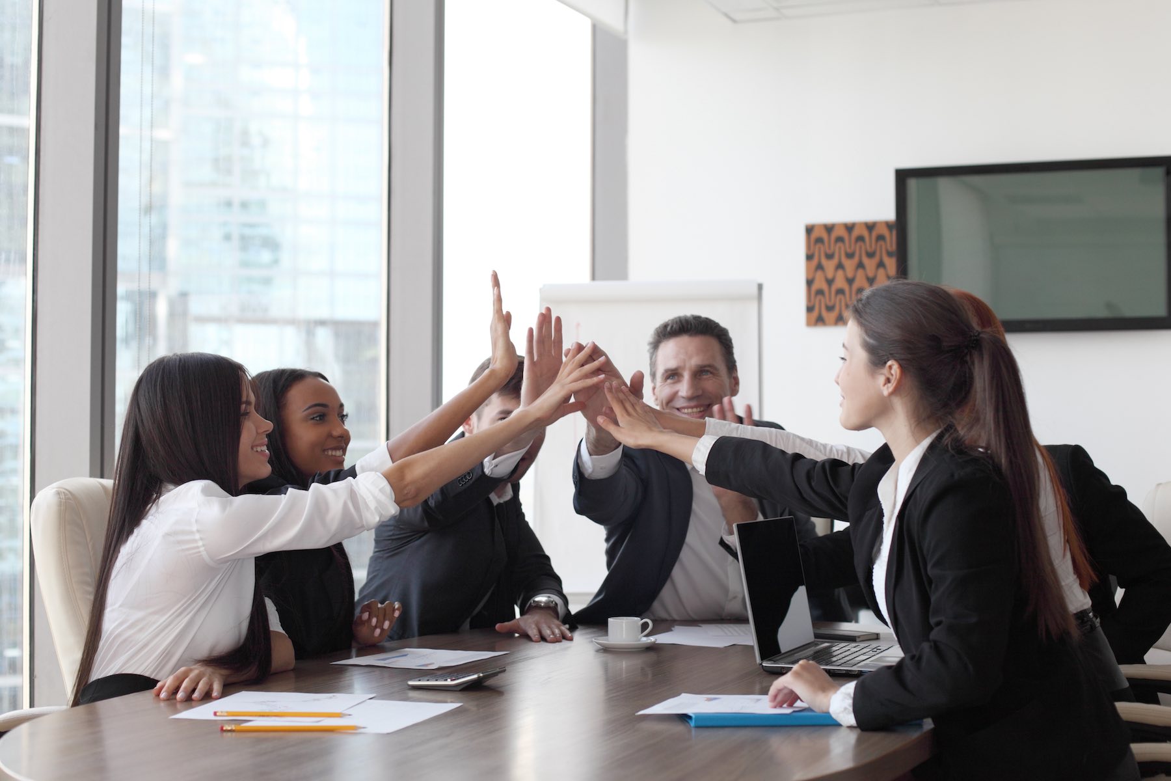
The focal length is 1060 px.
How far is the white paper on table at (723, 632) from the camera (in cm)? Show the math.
Opposite edges: (705, 633), (752, 633)
Real size ≈ 10.9 cm
Apparent size = 752 - 705 = 47 px
Depth = focal length * real size / apparent size = 1060 * 10.9 / 47 = 245.8 cm
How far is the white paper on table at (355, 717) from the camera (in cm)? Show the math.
Opposite edges: (222, 729), (458, 703)
Real size ≈ 34.9 cm
Apparent size = sqrt((458 - 222)^2 + (729 - 703)^2) = 237 px
Depth = focal length * real size / apparent size = 1060 * 34.9 / 237 = 156.1 cm
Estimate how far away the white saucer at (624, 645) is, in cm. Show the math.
Opposite edges: (593, 642), (654, 643)
Real size ≈ 12.5 cm
Apparent size = sqrt((654 - 593)^2 + (643 - 642)^2) = 61 px
Depth = focal length * real size / apparent size = 1060 * 12.5 / 61 = 217.2 cm
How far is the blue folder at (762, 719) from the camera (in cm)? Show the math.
Opposite edges: (687, 721), (833, 717)
Real size ≈ 20.6 cm
Apparent size = sqrt((833 - 687)^2 + (721 - 717)^2) = 146 px
Depth = focal length * real size / apparent size = 1060 * 20.6 / 146 = 149.6 cm
